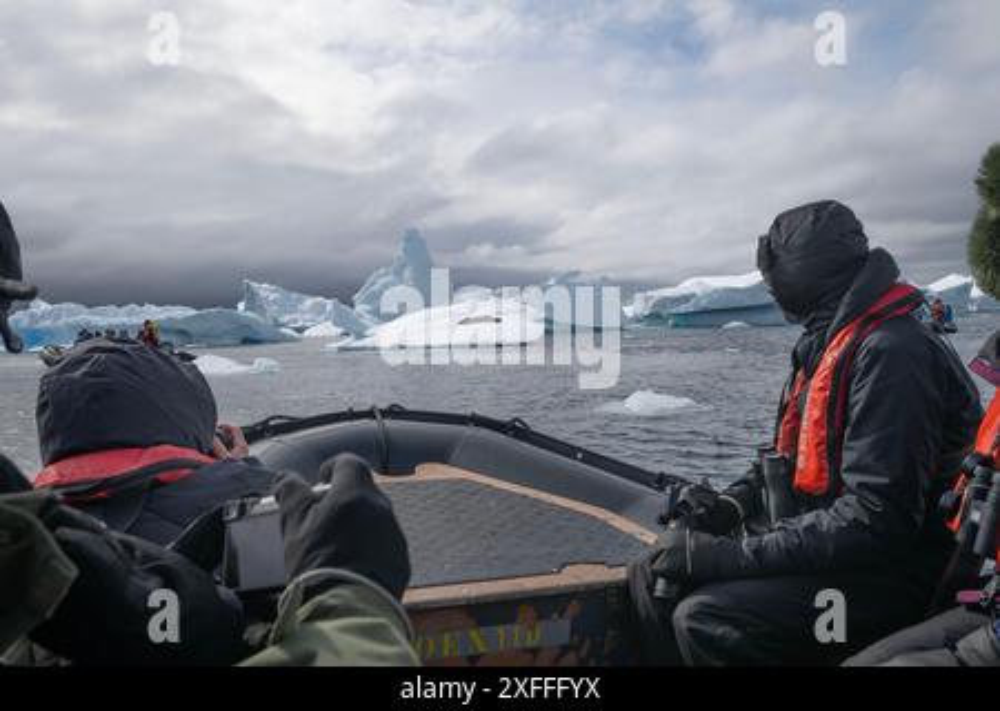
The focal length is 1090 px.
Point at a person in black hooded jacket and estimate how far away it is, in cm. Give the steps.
Position in the image: (834, 472)
Opposite edges: (758, 663), (892, 258)
Apparent size = √((892 - 758)² + (663 - 258)²) = 427 px
Actual size ≈ 94.6 cm
Distance = focal length × actual size / apparent size = 1090 × 94.6 / 427 = 241.5 cm
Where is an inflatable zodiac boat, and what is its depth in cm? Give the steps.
Position in the image: (494, 527)
Opposite edges: (267, 421), (623, 603)
Apparent size = √((623 - 267)² + (603 - 421)²) = 400 px
Actual size ≈ 117.0 cm
Distance = focal length × actual size / apparent size = 1090 × 117.0 / 400 = 318.8 cm
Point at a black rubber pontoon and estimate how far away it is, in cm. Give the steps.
Position in the image: (463, 452)
Opposite edges: (245, 429), (672, 483)
Apparent size = √((672 - 245)² + (483 - 429)²) = 430 px
Actual size ≈ 161.4 cm
Distance = focal length × actual size / apparent size = 1090 × 161.4 / 430 = 409.1 cm
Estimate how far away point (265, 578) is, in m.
1.854
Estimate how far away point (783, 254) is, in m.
2.633
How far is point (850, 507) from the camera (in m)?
2.382
